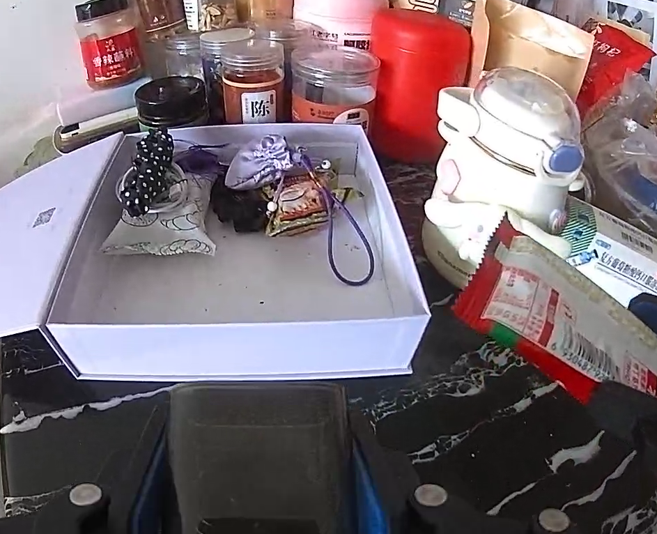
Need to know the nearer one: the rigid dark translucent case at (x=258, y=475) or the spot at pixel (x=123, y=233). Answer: The rigid dark translucent case at (x=258, y=475).
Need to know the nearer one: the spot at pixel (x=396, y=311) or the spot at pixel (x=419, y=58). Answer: The spot at pixel (x=396, y=311).
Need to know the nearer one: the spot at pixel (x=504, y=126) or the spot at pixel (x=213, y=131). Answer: The spot at pixel (x=504, y=126).
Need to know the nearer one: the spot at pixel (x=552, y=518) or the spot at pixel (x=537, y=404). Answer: The spot at pixel (x=552, y=518).
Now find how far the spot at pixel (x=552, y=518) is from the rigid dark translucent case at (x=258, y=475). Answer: 6.4 centimetres.
